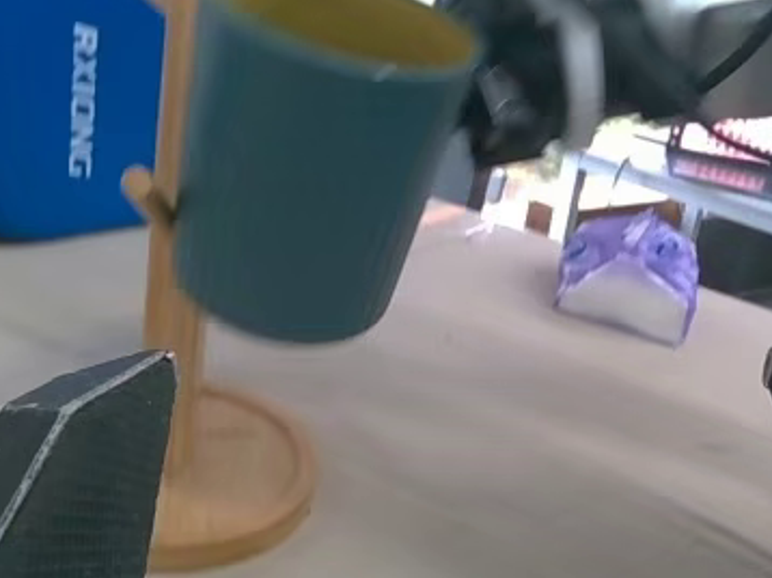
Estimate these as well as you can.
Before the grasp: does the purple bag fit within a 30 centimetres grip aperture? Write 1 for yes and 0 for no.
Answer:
1
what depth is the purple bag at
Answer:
58.4 centimetres
